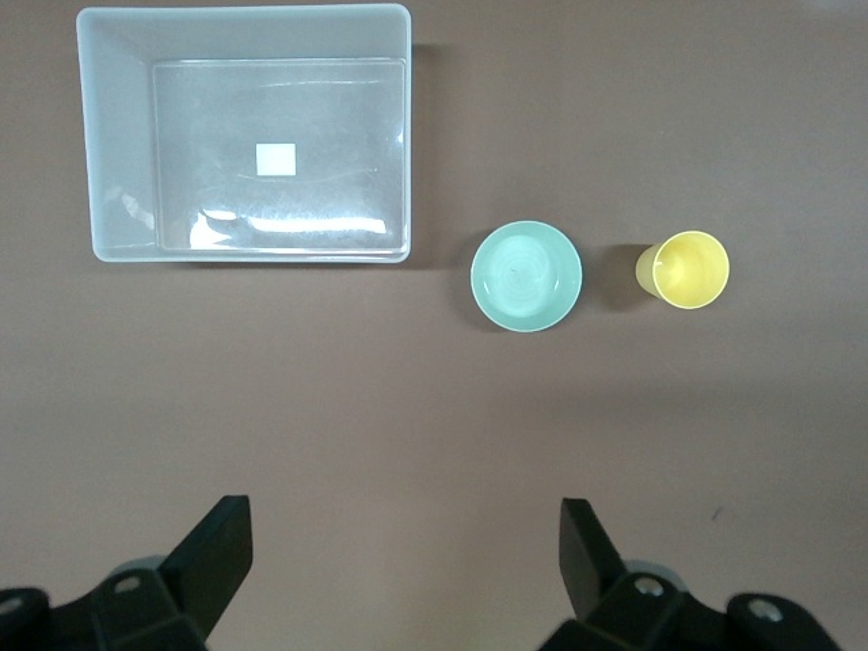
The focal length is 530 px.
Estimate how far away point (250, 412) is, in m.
0.638
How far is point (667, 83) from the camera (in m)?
0.578
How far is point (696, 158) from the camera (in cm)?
58.7
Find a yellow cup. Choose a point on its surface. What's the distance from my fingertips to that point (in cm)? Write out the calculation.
Where the fingertips would meet: pixel (405, 530), depth ≈ 16.4 cm
Yellow cup: pixel (682, 270), depth ≈ 58.5 cm
Forward = object depth - fingertip depth = 58.5 - 16.4 = 42.1 cm
Right of the fingertips ≈ 28.4 cm
Down from the fingertips ≈ -13.0 cm
Total distance = √(forward² + right² + down²) = √(42.1² + 28.4² + (-13.0)²) = 52.4 cm
